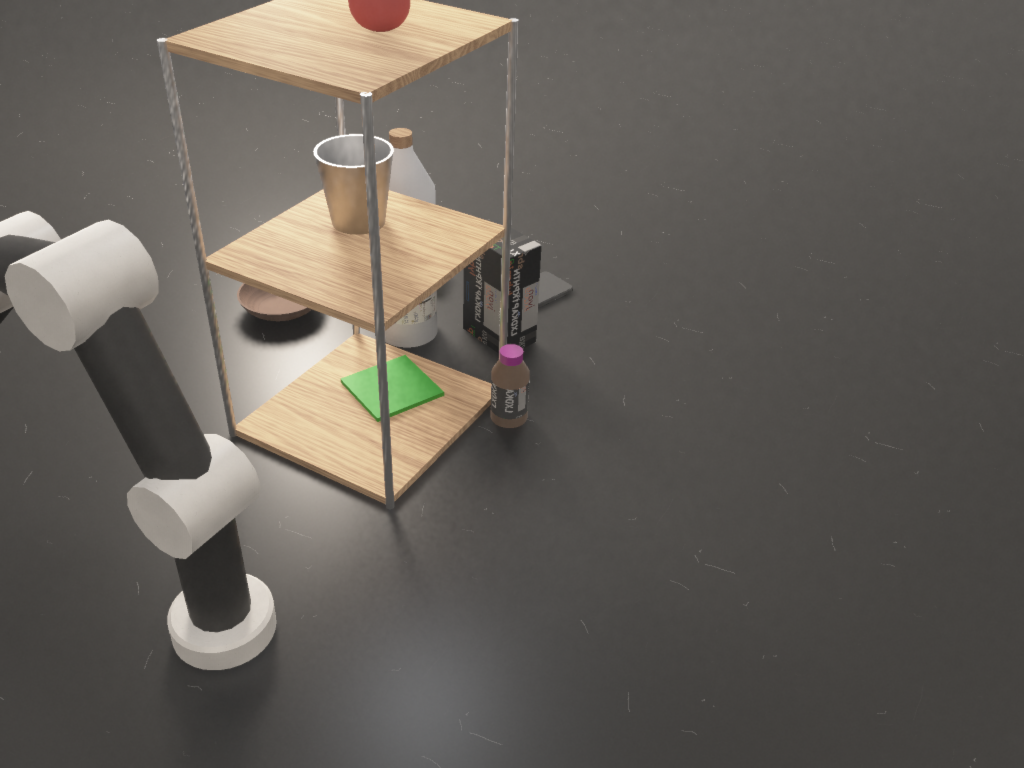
Question: delta depth pixel (498, 314) vs the cup at pixel (352, 181) (centimetres)? Roughly is fine. Say it as you would aloud.
Answer: Twenty-seven centimetres.

Question: delta depth pixel (552, 262) vs the box at pixel (489, 293) (centimetres)? Roughly is fine. Say it as you would aloud.
Answer: Twenty-six centimetres.

Question: delta depth the bottle at pixel (510, 388) vs pixel (110, 397) (centimetres)? Roughly is fine. Say it as you would aloud.
Answer: Forty-three centimetres.

Question: delta depth the tile at pixel (401, 387) vs pixel (290, 37) (centimetres)? Roughly is fine. Say it as you would aloud.
Answer: Thirty-five centimetres.

Question: delta depth pixel (495, 261) vs pixel (404, 298) (centimetres)? Roughly is fine. Say it as you would aloud.
Answer: Twenty-eight centimetres.

